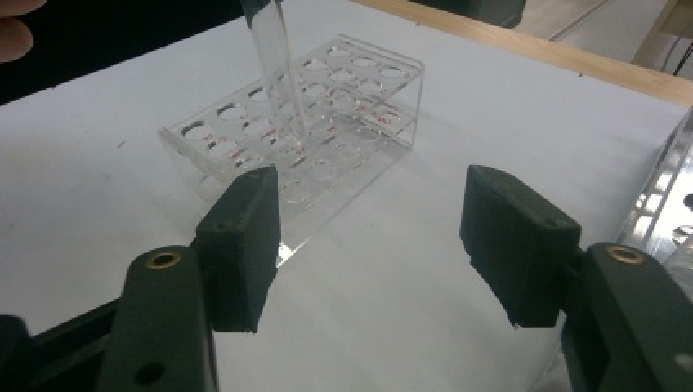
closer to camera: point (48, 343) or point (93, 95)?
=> point (48, 343)
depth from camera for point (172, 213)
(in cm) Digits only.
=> 25.4
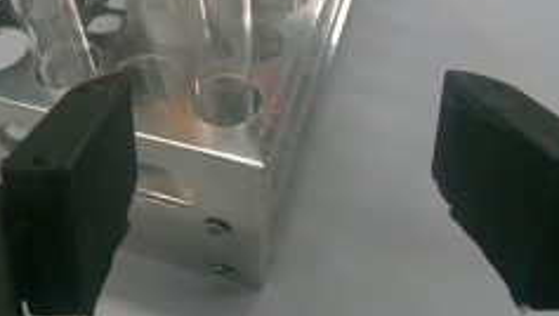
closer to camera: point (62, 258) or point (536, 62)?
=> point (62, 258)
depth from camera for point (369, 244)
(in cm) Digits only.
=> 19.1
